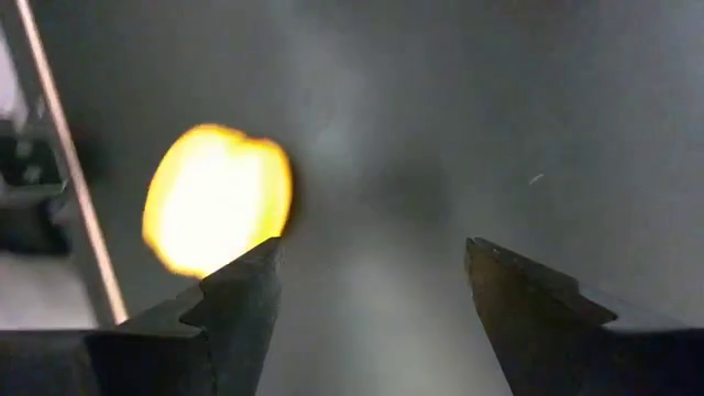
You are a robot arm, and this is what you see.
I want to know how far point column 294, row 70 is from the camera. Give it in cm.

The camera sees point column 294, row 70 at a depth of 25.5 centimetres.

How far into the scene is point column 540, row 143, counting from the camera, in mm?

The distance from the camera to point column 540, row 143 is 241 millimetres.

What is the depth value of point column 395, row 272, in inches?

The distance from the camera to point column 395, row 272 is 10.0 inches.

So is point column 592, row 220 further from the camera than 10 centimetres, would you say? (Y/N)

Y

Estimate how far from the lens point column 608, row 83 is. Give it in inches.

The depth of point column 608, row 83 is 9.3 inches.

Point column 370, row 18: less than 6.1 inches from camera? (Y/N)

N

